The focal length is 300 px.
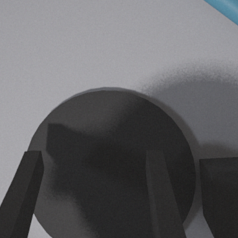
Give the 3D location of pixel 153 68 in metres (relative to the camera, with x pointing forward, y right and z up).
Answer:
(0.154, 0.017, 0.026)

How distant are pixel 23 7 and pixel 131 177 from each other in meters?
0.105

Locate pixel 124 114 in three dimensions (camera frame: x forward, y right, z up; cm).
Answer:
(15.3, 0.3, 0.2)

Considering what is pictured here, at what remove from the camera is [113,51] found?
15.5 centimetres

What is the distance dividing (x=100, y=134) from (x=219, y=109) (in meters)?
0.061

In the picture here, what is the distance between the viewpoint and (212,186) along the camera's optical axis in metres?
0.127

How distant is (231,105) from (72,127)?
0.081 meters

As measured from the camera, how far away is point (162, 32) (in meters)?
0.152

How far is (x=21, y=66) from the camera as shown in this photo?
160 millimetres

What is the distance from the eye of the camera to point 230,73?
0.493 ft

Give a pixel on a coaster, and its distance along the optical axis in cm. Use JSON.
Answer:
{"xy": [107, 172], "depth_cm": 15.5}

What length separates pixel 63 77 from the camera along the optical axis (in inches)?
6.23

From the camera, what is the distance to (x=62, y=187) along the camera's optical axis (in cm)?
15.8

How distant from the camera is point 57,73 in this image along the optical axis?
158mm
